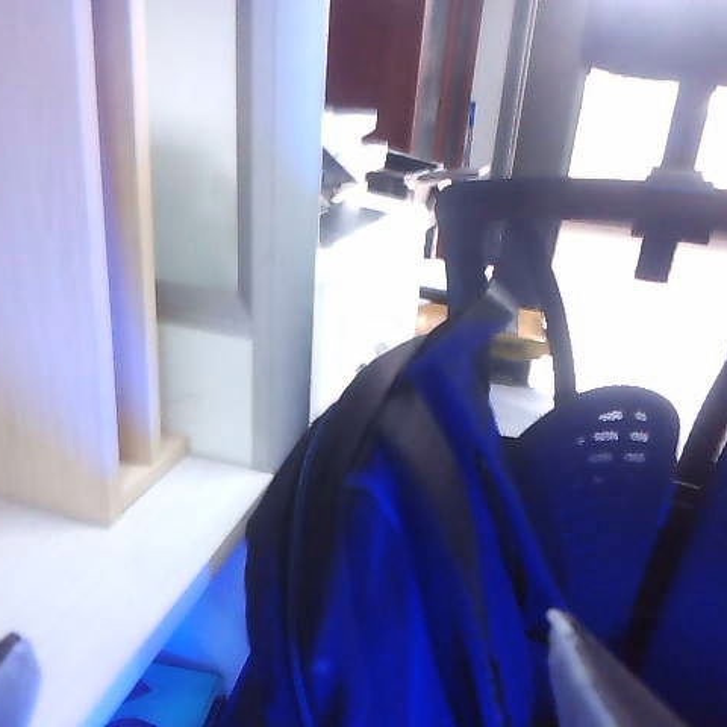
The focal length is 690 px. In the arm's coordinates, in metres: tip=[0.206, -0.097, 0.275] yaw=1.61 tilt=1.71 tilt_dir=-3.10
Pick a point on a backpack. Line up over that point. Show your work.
Backpack: pixel (388, 576)
Where the gripper would land: below the image
Gap right in the image ≈ 0.035 m
Gap up in the image ≈ 0.234 m
Image right, in the arm's axes = (cos(yaw), sin(yaw)) = (cos(1.61), sin(1.61)) = (-0.039, 0.999)
Image up, in the arm's axes = (-sin(yaw), cos(yaw)) = (-0.999, -0.039)
Move = gap right · image right + gap up · image up = 0.035 · (-0.039, 0.999) + 0.234 · (-0.999, -0.039) = (-0.235, 0.026) m
Goal = tip + move = (0.206, -0.097) + (-0.235, 0.026) = (-0.029, -0.071) m
Length of the move = √((-0.235)² + 0.026²) = 0.236 m
Lined up before moving (within 0.02 m)? 0.236 ≥ 0.02, so no
